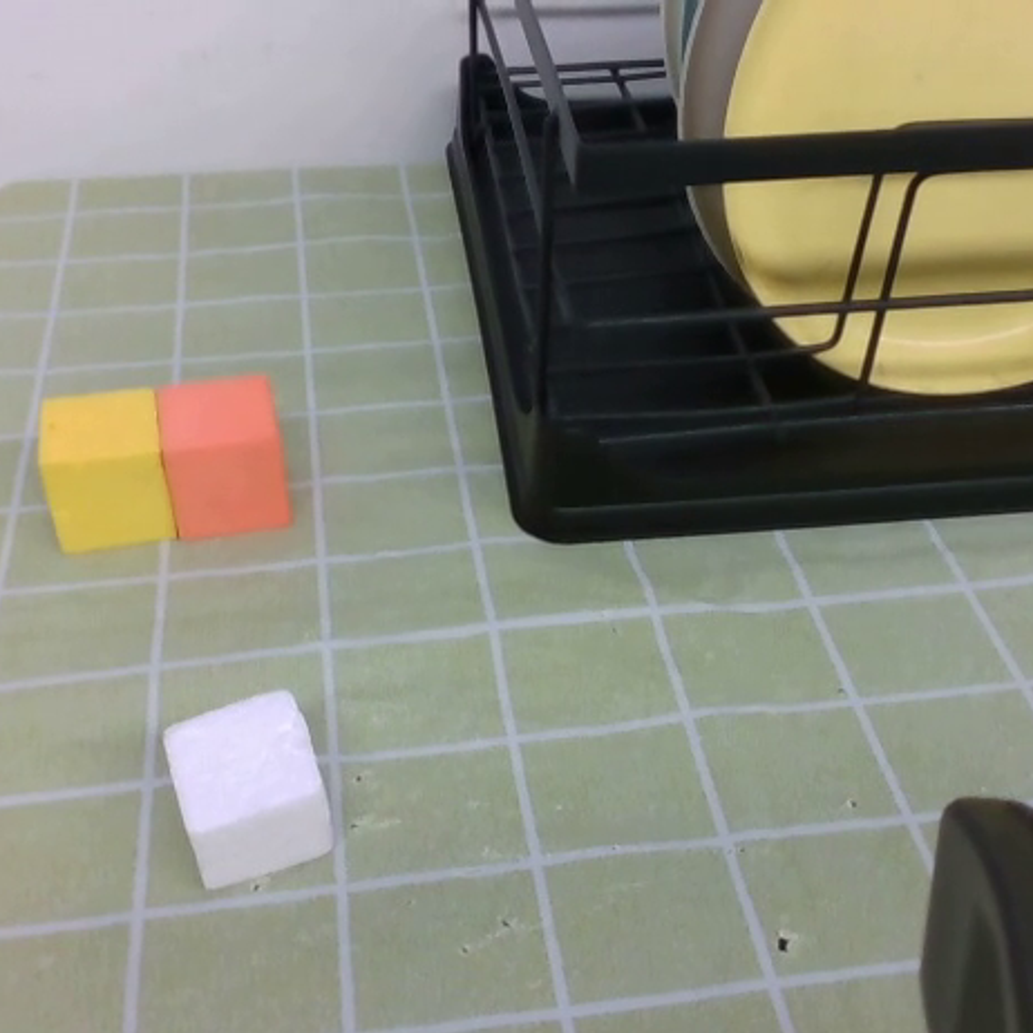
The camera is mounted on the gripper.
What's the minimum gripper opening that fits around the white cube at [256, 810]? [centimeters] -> My estimate is 3.6 cm.
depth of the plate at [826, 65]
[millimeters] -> About 450 mm.
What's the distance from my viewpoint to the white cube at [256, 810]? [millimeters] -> Roughly 345 mm.
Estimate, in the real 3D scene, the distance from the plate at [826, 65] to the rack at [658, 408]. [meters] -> Roughly 0.126 m.
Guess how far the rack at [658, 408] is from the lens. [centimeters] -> It's 48.5 cm away.
